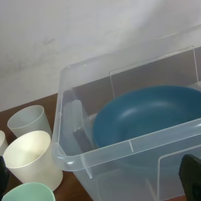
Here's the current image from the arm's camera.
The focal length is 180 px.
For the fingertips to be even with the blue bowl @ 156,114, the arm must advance 237 mm.
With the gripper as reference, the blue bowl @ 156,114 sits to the right.
